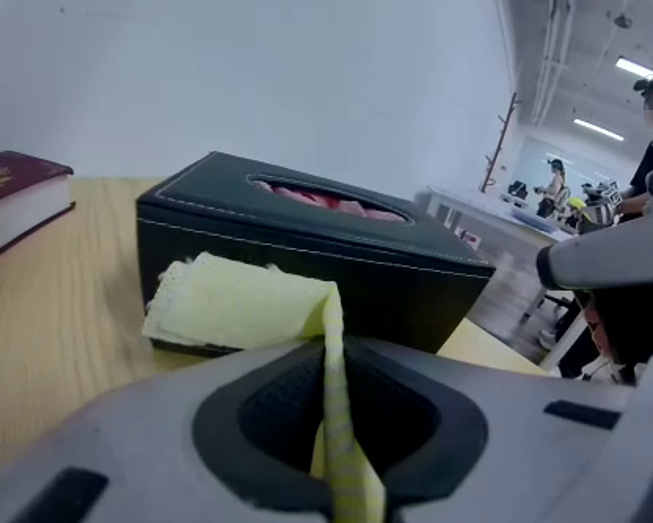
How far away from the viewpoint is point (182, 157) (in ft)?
1.100

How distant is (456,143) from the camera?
3.797 ft

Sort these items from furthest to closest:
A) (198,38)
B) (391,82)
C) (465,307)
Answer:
(391,82)
(198,38)
(465,307)

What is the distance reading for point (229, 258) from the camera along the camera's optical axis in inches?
3.90

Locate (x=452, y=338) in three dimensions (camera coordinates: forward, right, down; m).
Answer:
(0.221, 0.125, 0.080)

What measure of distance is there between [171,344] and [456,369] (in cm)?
14.8

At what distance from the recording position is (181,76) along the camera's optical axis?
0.259 m

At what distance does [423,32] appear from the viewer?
1.770ft

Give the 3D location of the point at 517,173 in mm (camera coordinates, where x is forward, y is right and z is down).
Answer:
(3318, 3386, -1439)

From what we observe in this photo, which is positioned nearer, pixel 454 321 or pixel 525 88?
pixel 454 321

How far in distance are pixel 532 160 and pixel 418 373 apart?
488.1cm

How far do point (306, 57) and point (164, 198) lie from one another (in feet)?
1.582

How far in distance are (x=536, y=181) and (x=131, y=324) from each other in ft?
16.347

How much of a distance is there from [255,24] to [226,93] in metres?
0.135

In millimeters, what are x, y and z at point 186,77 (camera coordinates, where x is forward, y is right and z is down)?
(265, -219, -272)

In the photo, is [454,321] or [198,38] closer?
[454,321]

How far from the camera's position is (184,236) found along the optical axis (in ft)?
0.298

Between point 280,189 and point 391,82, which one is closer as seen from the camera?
point 280,189

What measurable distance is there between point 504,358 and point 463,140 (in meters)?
1.490

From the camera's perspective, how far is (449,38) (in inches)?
25.68

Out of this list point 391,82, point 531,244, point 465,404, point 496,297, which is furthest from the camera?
point 496,297

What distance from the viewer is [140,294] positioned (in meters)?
0.155

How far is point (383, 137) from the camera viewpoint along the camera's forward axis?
2.234ft
